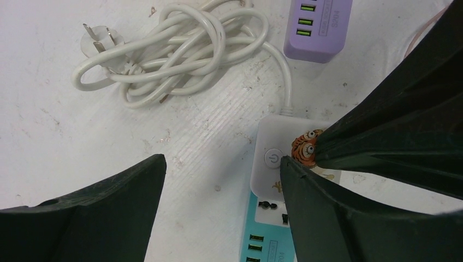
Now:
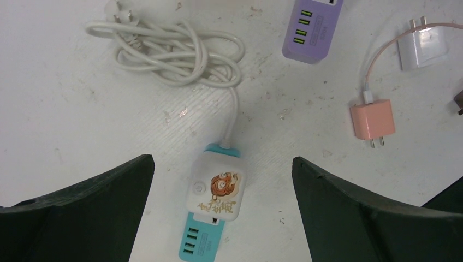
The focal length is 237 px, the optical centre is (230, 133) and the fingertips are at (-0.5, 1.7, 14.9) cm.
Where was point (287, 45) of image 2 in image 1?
[289, 40]
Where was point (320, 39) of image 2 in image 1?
[331, 26]
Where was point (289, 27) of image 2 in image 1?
[289, 18]
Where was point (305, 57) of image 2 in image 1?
[314, 54]
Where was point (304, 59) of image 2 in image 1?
[314, 56]
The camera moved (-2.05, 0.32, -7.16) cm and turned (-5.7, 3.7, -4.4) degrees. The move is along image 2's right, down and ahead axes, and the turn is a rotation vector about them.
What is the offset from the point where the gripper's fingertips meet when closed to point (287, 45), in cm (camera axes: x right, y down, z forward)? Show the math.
Match in image 1: (289, 40)
Lens distortion: small
Corrected for the turn = (289, 40) rotated by (5.7, -3.7, 4.4) degrees = (283, 18)
Shift in y = 18 - 45 = -27 px
Pixels from centre = 18 - 133 = -115 px
Depth = (focal length * move down - pixels from centre * move ahead) / shift = (237 * 0.32 - (-115) * (-7.16)) / (-27) = (75.84 - 823.4) / (-27) = -747.56 / (-27) = 27.7 cm
Right of the camera = (x - centre x) * depth / focal length = (287 - 230) * 27.7 / 237 = 6.7 cm
Down from the camera = (y - centre y) * depth / focal length = (45 - 133) * 27.7 / 237 = -10.3 cm
From the fingertips = (right, down, depth) - fingertips = (6.7, -10.3, 27.7) - (-0.5, 1.7, 14.9) = (7.2, -12.0, 12.8) cm
If I closed now, would that point be between the fingertips? no
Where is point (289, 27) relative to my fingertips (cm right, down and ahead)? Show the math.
Match in image 1: (289, 18)
Lens distortion: small
Corrected for the turn = (289, 18) rotated by (5.7, -3.7, 4.4) degrees = (286, -6)
Shift in y = -6 - 27 = -33 px
Pixels from centre = -6 - 133 = -139 px
Depth = (focal length * move down - pixels from centre * move ahead) / shift = (237 * 0.32 - (-139) * (-7.16)) / (-33) = (75.84 - 995.24) / (-33) = -919.4 / (-33) = 27.9 cm
Right of the camera: about 7.0 cm
Down from the camera: about -12.7 cm
From the fingertips = (right, down, depth) - fingertips = (7.0, -12.7, 27.9) - (-0.5, 1.7, 14.9) = (7.5, -14.4, 13.0) cm
If I closed now, would that point be between the fingertips? no
